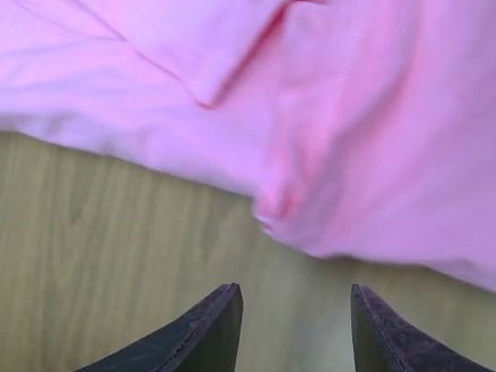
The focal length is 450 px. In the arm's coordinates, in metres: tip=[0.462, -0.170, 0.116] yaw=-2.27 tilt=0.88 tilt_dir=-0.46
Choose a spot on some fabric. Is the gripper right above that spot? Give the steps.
Fabric: at (464, 121)
Where the gripper would land: (350, 267)
Offset right in the image ≈ 0.058 m
Offset up in the image ≈ 0.074 m
Image right, in the arm's axes = (cos(yaw), sin(yaw)) = (cos(-2.27), sin(-2.27)) = (-0.644, -0.765)
Image up, in the arm's axes = (-sin(yaw), cos(yaw)) = (0.765, -0.644)
Move = offset right × image right + offset up × image up = 0.058 × (-0.644, -0.765) + 0.074 × (0.765, -0.644) = (0.019, -0.092) m
Goal = tip + move = (0.462, -0.170) + (0.019, -0.092) = (0.481, -0.262) m
Distance to move = √(0.019² + (-0.092)²) = 0.094 m
Lined up (within 0.02 m)? 0.094 ≥ 0.02, so no
